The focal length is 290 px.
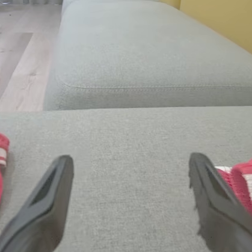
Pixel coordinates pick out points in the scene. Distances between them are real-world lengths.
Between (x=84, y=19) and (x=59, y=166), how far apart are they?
1014 mm

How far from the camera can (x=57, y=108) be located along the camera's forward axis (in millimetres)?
614

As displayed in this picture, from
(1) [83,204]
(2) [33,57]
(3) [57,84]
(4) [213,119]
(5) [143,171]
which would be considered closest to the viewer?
(1) [83,204]

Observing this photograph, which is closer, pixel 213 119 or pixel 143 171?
pixel 143 171

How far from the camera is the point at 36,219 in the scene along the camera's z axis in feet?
0.248

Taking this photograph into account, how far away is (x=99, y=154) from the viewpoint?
31.7 centimetres

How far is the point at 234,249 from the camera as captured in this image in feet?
0.229

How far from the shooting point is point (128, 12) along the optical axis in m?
1.129

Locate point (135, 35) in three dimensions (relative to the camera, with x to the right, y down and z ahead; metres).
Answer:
(0.028, -0.254, 0.831)

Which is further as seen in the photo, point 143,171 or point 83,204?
point 143,171

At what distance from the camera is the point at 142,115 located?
1.371 ft

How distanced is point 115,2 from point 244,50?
0.682 m

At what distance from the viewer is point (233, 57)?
73.2cm

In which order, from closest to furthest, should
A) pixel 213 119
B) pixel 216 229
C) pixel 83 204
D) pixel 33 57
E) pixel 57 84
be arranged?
pixel 216 229
pixel 83 204
pixel 213 119
pixel 57 84
pixel 33 57

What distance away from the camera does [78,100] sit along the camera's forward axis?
59.7cm

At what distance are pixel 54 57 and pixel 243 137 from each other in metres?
0.577

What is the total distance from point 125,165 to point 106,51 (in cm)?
45.9

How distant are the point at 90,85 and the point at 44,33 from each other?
74.27 inches

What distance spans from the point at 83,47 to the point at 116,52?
106 mm

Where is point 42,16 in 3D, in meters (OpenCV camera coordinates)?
(-0.811, -1.070, 2.894)

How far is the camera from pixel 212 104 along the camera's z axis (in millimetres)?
632

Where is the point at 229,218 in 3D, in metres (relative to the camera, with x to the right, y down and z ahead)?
(0.027, 0.024, 0.075)
